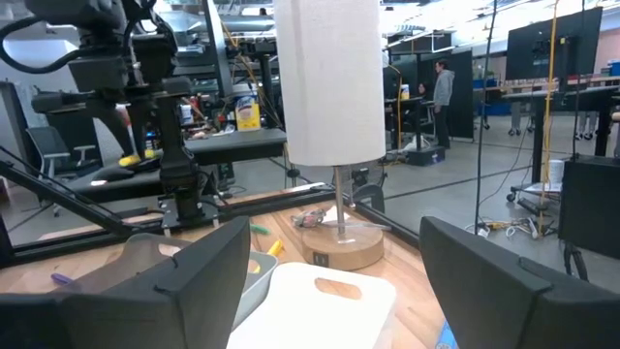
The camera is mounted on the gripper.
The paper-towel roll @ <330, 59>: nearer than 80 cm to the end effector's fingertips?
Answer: Yes.
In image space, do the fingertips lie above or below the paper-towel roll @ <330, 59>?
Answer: Below.
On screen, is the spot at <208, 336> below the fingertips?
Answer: Yes.
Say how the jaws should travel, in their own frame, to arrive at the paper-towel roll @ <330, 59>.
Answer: 1.9 cm to the right, then 5.6 cm up, then 32.7 cm forward.
